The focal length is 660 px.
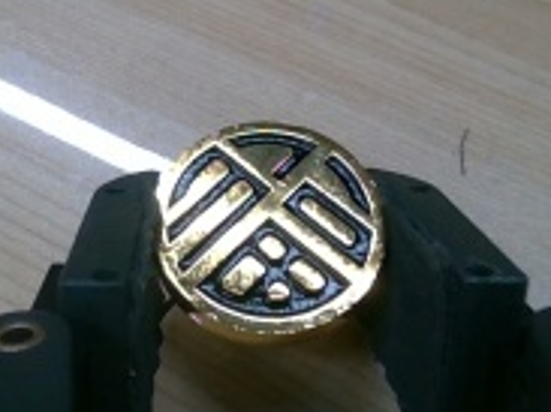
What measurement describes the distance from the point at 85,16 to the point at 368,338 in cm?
9.2

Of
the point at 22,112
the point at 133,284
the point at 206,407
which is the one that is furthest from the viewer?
the point at 22,112

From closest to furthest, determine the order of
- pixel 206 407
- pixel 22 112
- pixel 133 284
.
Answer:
pixel 133 284, pixel 206 407, pixel 22 112

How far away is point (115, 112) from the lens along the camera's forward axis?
13.2 centimetres

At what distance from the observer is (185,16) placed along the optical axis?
0.144 m

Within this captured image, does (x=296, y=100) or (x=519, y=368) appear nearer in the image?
(x=519, y=368)

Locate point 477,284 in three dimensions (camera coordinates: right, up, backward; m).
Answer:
(0.020, -0.008, -0.070)

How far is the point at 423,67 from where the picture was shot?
14.2cm

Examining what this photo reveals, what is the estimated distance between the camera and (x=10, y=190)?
123mm

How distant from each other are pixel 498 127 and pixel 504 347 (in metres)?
0.074

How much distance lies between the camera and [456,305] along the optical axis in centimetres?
7.1

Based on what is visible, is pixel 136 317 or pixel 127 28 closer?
pixel 136 317

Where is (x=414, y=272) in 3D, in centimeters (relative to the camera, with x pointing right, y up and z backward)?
(1.6, -0.8, -7.9)

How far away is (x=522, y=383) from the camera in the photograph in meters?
0.072

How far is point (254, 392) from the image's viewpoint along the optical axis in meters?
0.111

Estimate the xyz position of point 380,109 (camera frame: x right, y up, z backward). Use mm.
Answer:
(21, 20, -137)

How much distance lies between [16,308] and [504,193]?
0.093 m

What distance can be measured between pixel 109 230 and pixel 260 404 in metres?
0.047

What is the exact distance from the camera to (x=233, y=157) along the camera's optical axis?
81mm

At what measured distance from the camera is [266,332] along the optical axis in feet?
0.245

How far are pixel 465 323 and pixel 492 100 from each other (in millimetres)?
80

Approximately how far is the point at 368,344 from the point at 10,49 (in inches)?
3.81
